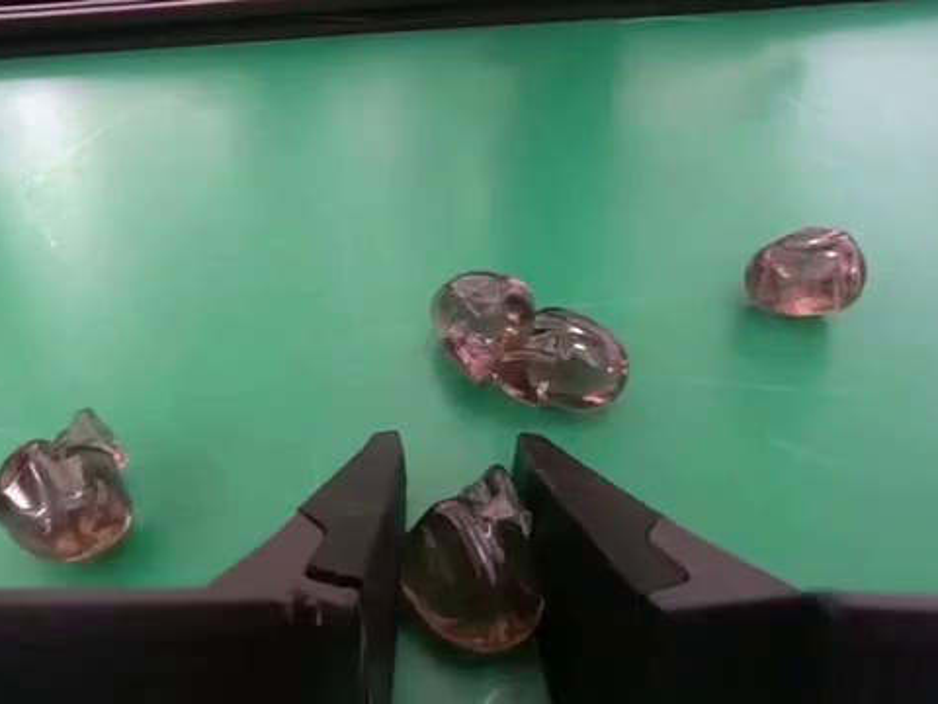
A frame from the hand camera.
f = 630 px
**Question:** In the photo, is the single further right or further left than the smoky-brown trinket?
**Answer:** Right

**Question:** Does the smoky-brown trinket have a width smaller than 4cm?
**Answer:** Yes

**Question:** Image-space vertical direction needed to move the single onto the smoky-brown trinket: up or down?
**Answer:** Down

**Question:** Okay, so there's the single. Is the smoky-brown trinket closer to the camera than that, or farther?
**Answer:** Closer

